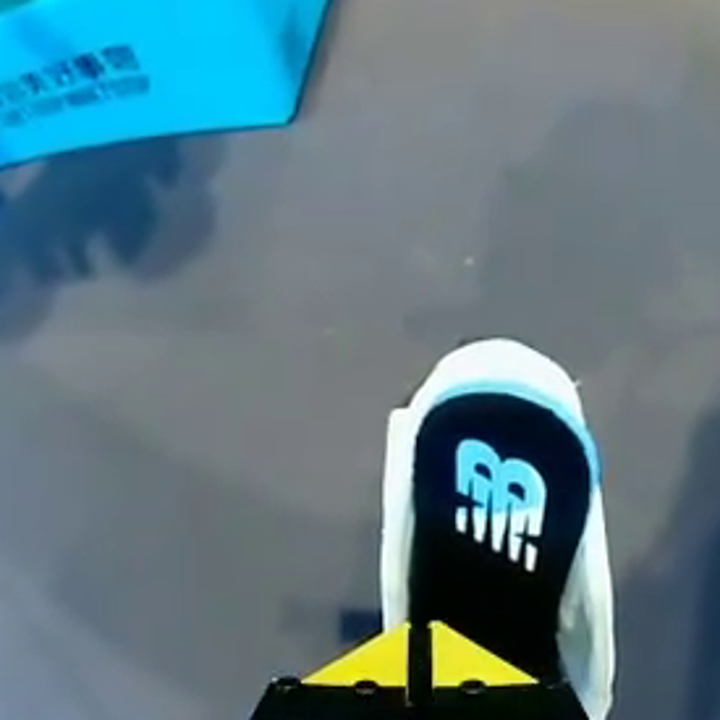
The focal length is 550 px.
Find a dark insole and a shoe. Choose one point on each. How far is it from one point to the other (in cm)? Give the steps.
Dark insole: at (504, 485), depth ≈ 16.4 cm
Shoe: at (493, 545), depth ≈ 17.7 cm
Offset in the image plane ≈ 2.2 cm
Depth offset = 17.7 - 16.4 = 1.3 cm
Distance = √(offset in the image plane² + depth offset²) = √(2.2² + 1.3²) = 2.6 cm
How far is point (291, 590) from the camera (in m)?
0.262
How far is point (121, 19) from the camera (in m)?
0.200
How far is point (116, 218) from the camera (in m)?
0.301
